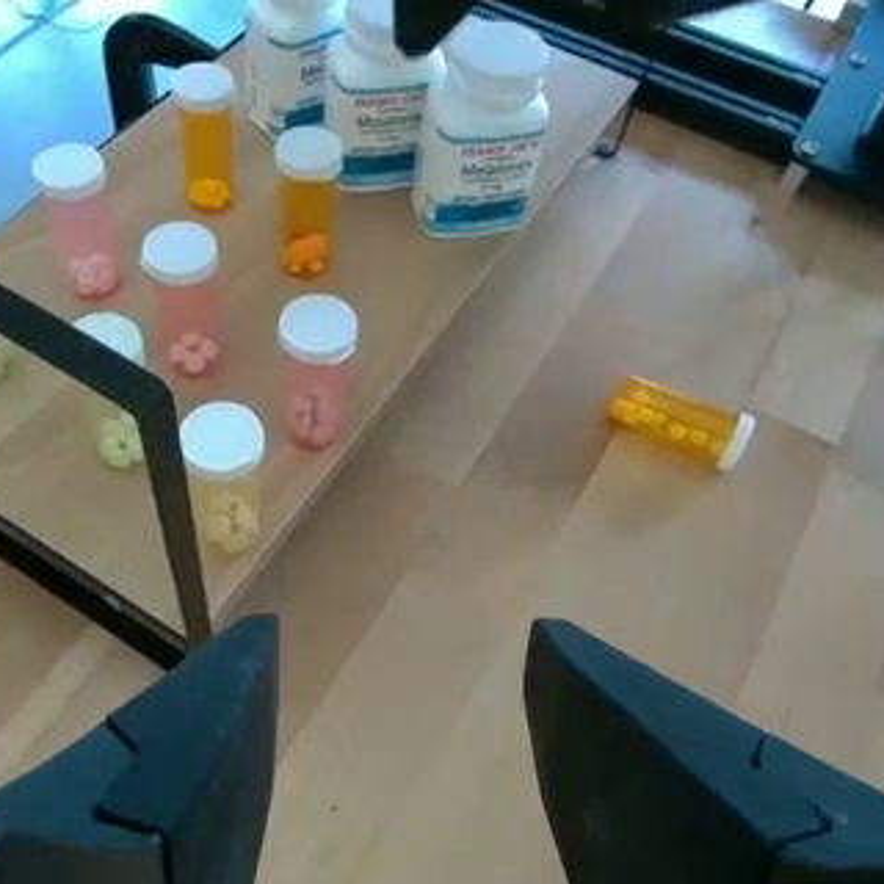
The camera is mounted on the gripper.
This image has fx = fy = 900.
Q1. Would the jaws have to travel up or down in the wrist-cam image to be aimed directly at the large white bottles at (435, 122)?
A1. In my own camera frame, to point at the large white bottles at (435, 122) I have to go up.

Q2. Lateral offset, tool tip to the large white bottles at (435, 122)?
A2. For the fingers to line up with the large white bottles at (435, 122), the hand should shift 3.7 cm to the right.

Q3. find the forward offset of the large white bottles at (435, 122) from the fingertips along the approach axis
A3. In the pointing direction, the distance still to close between the jaws and the large white bottles at (435, 122) is 32.3 cm.

